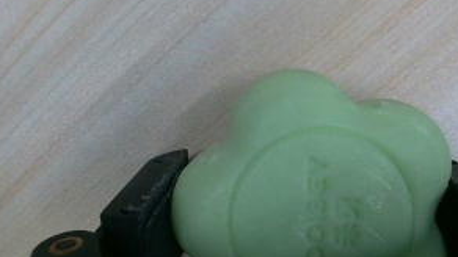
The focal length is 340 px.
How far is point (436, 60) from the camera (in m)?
0.103
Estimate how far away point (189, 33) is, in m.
0.103
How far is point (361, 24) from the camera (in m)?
0.103
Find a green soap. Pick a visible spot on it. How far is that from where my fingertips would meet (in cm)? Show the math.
Where the fingertips would meet: pixel (300, 171), depth ≈ 11.2 cm
Green soap: pixel (305, 199), depth ≈ 6.8 cm
Forward = object depth - fingertip depth = 6.8 - 11.2 = -4.4 cm
Right of the fingertips ≈ -0.3 cm
Down from the fingertips ≈ 0.3 cm
Straight-line distance = √(forward² + right² + down²) = √((-4.4)² + (-0.3)² + 0.3²) = 4.4 cm
